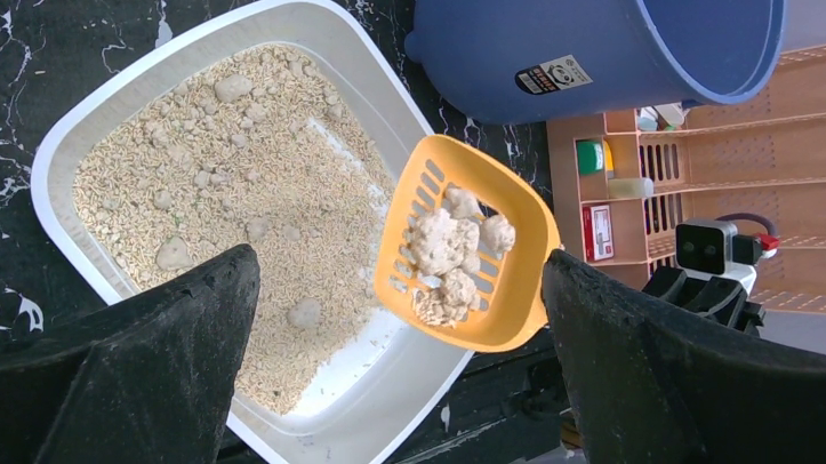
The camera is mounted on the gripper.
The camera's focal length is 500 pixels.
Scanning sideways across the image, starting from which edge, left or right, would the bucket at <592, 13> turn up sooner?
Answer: Right.
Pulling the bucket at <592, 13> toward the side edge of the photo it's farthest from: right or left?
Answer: Left.
